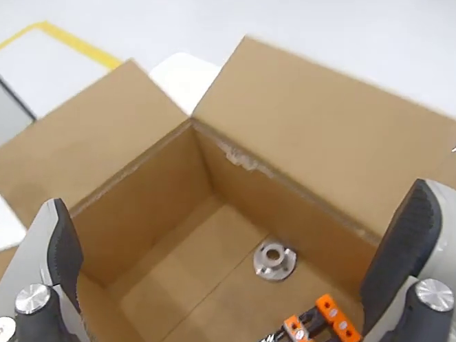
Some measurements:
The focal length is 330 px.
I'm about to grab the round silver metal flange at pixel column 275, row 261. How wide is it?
2.2 in
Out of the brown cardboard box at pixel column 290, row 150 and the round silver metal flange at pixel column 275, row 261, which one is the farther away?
the round silver metal flange
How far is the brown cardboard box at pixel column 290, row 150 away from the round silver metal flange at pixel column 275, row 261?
6.7 in
